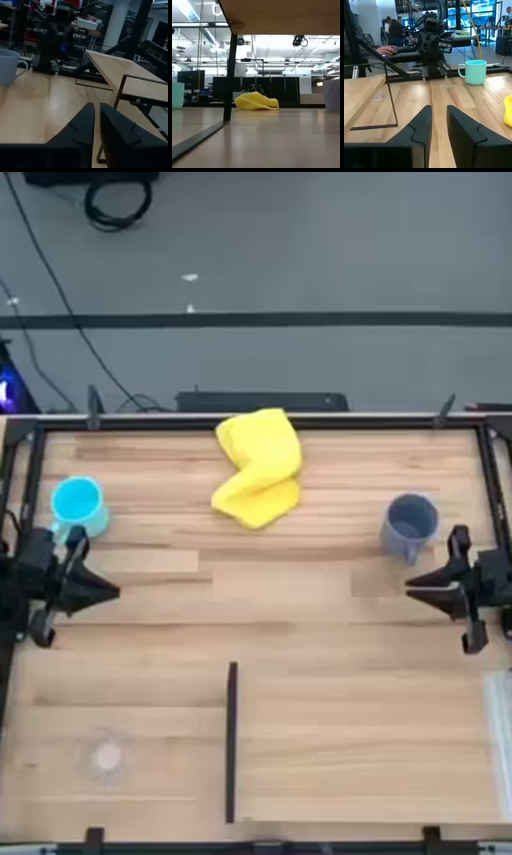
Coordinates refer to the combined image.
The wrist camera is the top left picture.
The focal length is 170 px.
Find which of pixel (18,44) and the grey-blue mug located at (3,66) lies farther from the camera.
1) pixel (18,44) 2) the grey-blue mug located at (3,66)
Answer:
1
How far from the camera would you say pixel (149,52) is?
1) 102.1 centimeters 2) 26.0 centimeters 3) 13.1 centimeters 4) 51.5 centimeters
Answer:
1
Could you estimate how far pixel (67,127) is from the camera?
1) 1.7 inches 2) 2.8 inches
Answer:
2
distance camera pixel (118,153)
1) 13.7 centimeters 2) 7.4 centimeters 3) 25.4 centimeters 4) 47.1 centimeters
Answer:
2
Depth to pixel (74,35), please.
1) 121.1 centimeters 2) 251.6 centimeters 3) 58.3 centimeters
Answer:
3
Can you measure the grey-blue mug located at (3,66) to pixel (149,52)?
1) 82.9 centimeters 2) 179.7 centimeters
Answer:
1
